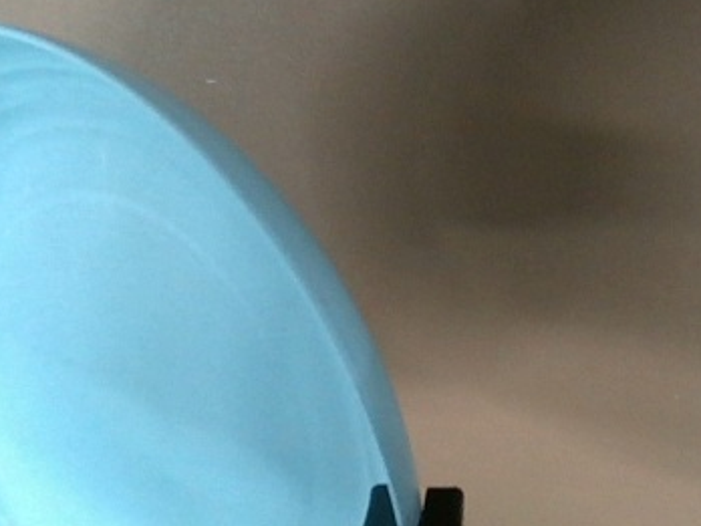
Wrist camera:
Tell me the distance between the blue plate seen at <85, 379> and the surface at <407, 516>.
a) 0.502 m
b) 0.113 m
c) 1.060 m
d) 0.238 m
b)
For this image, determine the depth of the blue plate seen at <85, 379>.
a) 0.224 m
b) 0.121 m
a)
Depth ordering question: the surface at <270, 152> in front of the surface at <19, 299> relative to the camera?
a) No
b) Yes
a)
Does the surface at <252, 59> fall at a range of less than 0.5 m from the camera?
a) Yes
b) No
a)
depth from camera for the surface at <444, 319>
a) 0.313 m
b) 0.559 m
a)
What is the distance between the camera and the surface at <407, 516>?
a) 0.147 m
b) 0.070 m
a)
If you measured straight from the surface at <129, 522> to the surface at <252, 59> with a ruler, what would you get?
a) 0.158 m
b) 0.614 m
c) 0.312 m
a)
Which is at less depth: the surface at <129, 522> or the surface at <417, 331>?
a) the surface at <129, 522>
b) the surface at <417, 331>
a)
